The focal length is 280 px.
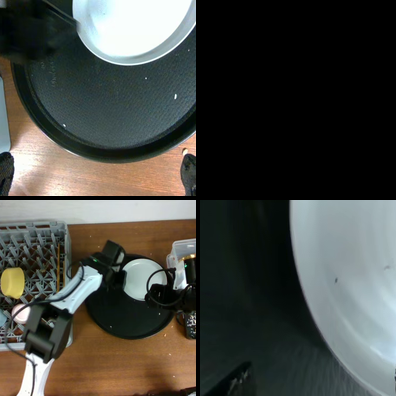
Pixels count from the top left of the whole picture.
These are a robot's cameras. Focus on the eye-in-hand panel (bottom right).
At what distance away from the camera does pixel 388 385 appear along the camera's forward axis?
13.7cm

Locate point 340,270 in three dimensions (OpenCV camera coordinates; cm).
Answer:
(2.0, -1.3, 13.0)

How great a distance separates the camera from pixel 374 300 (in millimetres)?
138

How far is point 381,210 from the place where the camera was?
131 mm

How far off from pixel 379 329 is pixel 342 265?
3.8 cm

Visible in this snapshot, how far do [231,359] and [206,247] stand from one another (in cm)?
5.1

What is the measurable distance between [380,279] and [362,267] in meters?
0.01

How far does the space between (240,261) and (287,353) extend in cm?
4.8

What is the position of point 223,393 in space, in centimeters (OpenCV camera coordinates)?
(-1.8, 2.4, 7.5)

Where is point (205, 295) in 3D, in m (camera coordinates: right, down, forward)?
(-0.039, -0.002, 0.126)

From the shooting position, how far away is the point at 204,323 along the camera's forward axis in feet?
0.42

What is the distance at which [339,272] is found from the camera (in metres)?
0.13

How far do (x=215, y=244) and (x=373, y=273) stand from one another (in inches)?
2.93

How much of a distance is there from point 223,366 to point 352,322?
0.06 m

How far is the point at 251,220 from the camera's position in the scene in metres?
0.12

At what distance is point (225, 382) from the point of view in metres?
0.08

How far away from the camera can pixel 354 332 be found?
0.14 metres

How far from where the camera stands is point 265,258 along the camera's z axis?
12.8 centimetres
